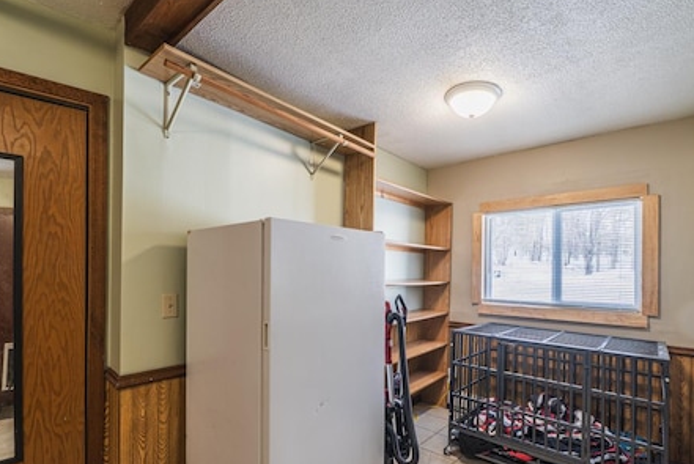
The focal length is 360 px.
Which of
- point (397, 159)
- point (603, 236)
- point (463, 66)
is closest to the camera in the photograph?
point (463, 66)

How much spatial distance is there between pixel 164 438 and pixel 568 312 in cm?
289

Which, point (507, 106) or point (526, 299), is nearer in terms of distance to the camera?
point (507, 106)

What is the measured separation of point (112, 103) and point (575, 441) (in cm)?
327

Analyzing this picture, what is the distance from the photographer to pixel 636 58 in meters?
1.78

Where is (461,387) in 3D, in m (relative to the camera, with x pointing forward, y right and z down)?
(2.62, 0.91, 1.23)

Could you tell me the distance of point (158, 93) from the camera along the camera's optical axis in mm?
1882

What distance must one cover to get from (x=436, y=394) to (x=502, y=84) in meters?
2.81

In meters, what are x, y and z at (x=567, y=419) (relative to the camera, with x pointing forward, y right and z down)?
(2.25, 1.54, 1.31)

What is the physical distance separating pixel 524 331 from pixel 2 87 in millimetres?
3372

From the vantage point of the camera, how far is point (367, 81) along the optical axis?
6.94 ft

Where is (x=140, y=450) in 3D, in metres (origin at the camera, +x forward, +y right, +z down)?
(1.66, -0.97, 1.05)

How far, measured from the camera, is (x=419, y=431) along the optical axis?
286 cm

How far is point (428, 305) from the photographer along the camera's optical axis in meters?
3.59

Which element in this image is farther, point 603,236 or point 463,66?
point 603,236

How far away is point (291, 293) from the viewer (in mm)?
1429

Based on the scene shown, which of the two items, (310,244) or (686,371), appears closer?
(310,244)

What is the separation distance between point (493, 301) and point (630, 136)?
65.3 inches

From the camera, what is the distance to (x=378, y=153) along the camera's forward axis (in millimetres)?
3259

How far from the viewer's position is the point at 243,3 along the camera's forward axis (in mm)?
1576

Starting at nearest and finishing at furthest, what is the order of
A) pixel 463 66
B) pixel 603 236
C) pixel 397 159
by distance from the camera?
pixel 463 66 → pixel 603 236 → pixel 397 159

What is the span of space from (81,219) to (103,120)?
497 mm

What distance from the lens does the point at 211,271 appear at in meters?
1.63
